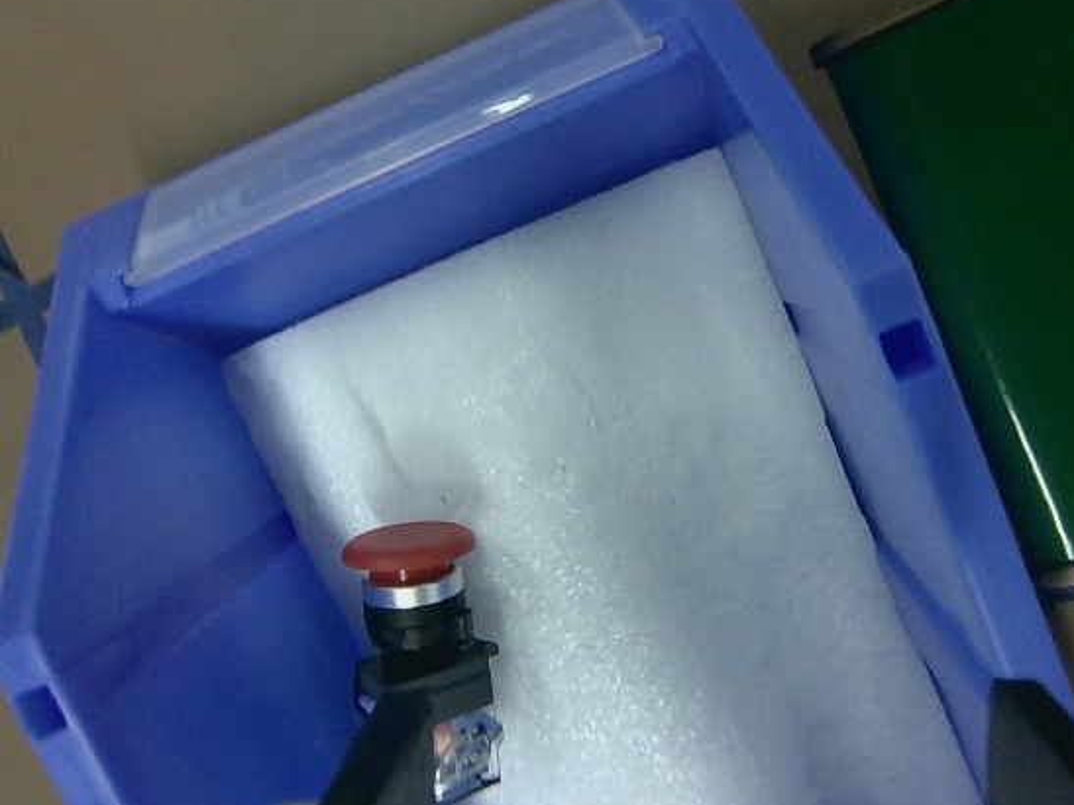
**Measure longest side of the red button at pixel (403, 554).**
3.5 cm

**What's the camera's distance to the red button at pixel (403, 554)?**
25.1 cm

